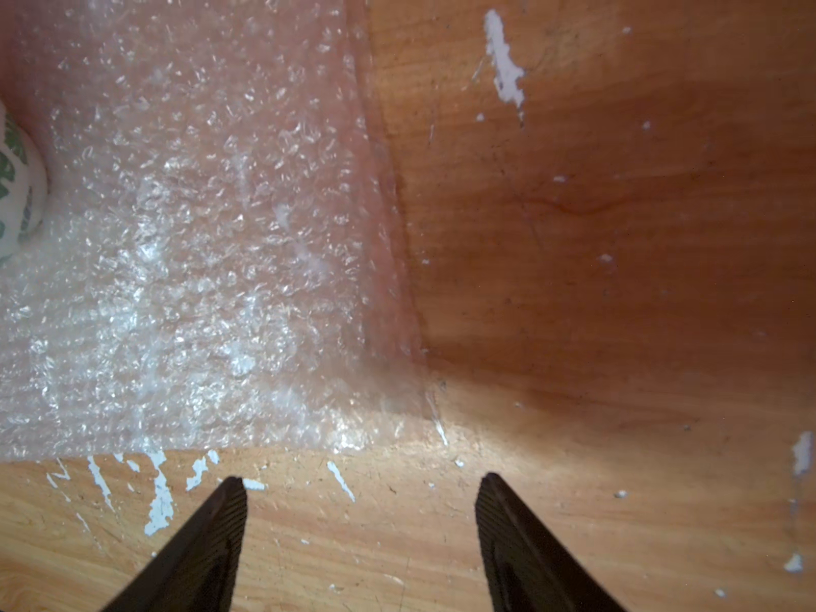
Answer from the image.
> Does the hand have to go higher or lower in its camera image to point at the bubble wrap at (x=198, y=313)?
Nudge it up.
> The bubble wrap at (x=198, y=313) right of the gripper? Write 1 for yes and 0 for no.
0
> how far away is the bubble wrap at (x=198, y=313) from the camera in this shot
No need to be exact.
About 6 in from the camera.
